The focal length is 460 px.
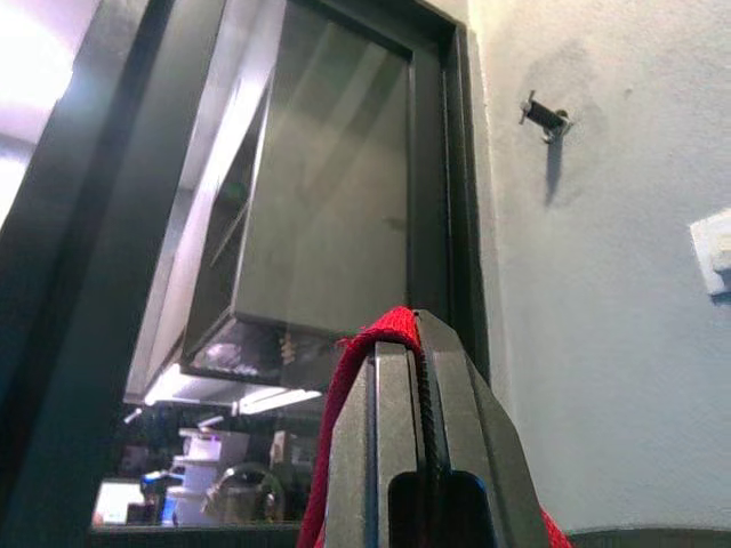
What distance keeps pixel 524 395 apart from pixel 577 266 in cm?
19.7

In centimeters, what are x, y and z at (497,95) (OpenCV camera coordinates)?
(26.4, -34.8, 93.0)

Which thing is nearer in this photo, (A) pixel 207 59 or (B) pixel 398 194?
(A) pixel 207 59

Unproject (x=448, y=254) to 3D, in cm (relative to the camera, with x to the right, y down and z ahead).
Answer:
(15.0, -2.5, 84.5)

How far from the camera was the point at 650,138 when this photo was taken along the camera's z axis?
0.58m

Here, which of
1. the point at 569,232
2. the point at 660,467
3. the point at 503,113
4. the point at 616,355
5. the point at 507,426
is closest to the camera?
the point at 507,426

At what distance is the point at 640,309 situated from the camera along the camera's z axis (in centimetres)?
53.7

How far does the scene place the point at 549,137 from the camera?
751 millimetres

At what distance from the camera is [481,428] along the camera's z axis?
72mm

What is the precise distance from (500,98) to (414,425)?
3.119 ft

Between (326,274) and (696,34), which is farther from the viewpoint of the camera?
(326,274)

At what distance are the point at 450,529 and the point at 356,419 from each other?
0.02 metres

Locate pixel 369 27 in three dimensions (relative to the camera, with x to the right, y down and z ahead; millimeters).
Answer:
(7, -499, 959)

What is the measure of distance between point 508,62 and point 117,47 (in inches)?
27.58

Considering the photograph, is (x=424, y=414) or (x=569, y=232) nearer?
(x=424, y=414)

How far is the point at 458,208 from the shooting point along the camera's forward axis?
2.845 feet

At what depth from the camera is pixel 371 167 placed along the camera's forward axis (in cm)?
86.9

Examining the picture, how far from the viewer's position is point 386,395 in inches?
2.95

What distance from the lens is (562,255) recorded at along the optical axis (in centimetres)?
66.3

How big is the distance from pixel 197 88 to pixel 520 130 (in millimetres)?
548

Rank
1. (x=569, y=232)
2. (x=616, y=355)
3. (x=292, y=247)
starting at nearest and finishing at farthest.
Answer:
(x=616, y=355) → (x=569, y=232) → (x=292, y=247)

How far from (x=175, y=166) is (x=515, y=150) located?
0.57 m

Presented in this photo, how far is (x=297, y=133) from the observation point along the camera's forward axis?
0.83 m
